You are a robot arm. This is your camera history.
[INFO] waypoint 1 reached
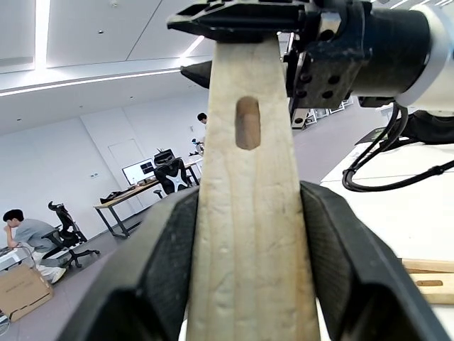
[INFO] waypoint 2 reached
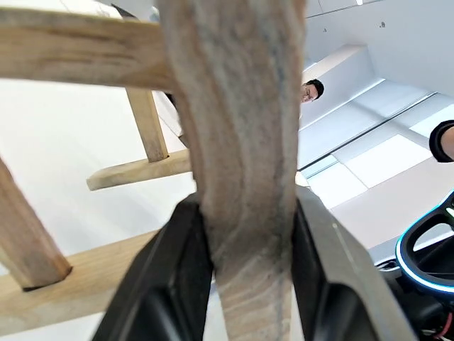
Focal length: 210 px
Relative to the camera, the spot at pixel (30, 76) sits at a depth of 61 mm.
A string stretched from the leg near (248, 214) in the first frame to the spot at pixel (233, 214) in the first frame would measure 6 mm.
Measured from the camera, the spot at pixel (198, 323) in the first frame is 69 mm away.
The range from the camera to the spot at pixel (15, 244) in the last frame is 84 mm.
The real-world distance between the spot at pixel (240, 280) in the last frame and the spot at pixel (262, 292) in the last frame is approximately 11 mm.
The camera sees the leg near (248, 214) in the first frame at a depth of 80 mm.
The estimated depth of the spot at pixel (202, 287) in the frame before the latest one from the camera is 72 mm.
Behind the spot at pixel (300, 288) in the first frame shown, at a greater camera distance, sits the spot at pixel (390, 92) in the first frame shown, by 93 mm.
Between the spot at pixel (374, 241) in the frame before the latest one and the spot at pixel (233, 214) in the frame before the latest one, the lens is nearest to the spot at pixel (374, 241) in the frame before the latest one.
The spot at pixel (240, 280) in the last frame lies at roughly 80 mm from the camera.
